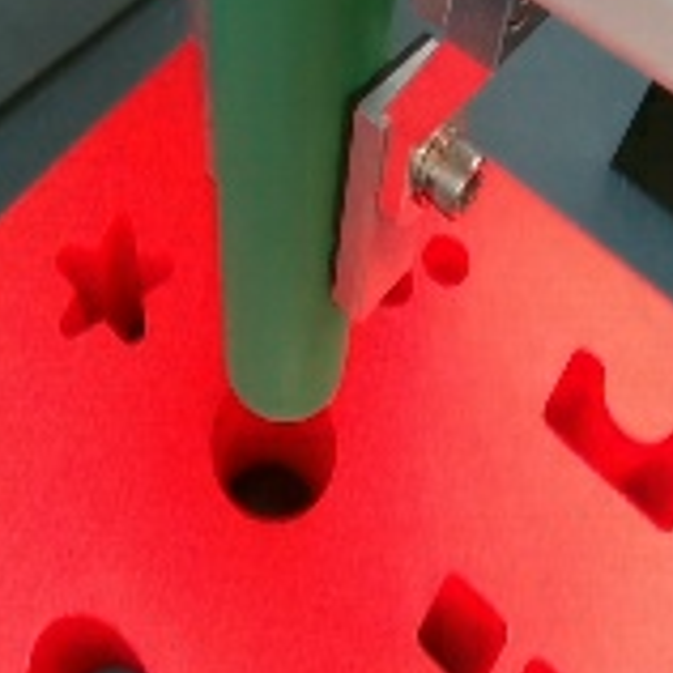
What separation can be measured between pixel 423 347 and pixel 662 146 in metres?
0.155

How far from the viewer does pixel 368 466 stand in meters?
0.188

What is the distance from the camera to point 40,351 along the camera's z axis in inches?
7.48

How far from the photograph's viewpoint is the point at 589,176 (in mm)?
312

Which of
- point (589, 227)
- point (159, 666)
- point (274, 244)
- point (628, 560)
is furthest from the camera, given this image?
point (589, 227)

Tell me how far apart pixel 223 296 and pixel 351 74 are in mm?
55

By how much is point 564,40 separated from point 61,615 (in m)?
0.309

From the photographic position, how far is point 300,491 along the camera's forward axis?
22.7 cm

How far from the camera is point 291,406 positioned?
0.527 feet

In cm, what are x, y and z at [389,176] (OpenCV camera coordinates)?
(0.9, -2.0, 11.5)

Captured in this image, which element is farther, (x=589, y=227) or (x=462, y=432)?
(x=589, y=227)

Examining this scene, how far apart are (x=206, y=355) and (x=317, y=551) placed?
55 millimetres

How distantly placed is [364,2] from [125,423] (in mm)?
118

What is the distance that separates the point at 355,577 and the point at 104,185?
12.6 centimetres

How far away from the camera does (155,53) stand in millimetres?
315

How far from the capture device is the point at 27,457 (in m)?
0.177

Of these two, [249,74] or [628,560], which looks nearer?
[249,74]

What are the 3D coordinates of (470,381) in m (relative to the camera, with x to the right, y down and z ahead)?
(0.039, 0.010, 0.203)

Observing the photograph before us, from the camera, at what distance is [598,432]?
21.1 cm

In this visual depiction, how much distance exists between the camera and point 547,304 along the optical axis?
218 millimetres

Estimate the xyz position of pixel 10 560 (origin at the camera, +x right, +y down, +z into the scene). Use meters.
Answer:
(-0.085, 0.044, 0.165)

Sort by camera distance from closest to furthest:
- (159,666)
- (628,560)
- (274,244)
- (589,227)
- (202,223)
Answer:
(274,244) → (159,666) → (628,560) → (202,223) → (589,227)
